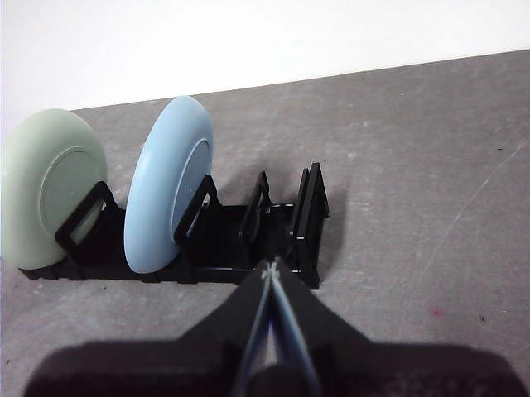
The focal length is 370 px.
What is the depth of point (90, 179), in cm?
48.8
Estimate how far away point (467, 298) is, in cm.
34.0
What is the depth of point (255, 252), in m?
0.422
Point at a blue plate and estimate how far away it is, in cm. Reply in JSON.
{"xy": [175, 157], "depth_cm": 33.5}
